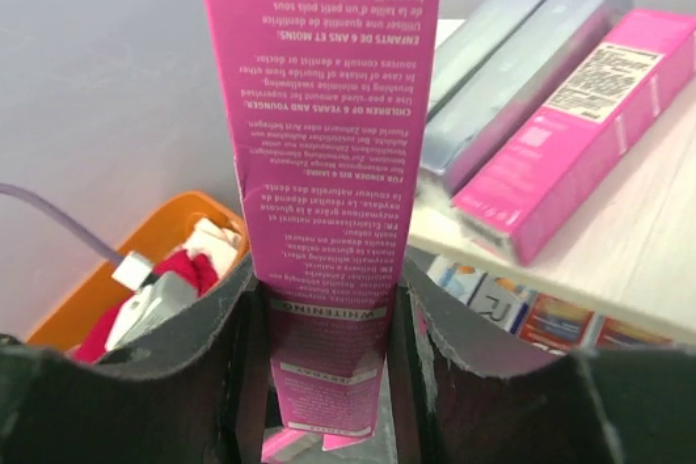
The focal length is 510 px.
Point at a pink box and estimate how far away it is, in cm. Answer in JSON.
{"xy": [555, 161], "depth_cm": 24.5}
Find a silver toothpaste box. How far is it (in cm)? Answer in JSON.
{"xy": [505, 91], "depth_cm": 27.4}
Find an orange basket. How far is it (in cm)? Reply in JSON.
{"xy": [168, 227], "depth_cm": 82.6}
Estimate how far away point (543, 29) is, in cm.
29.4
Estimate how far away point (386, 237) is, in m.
0.103
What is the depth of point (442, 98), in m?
0.295
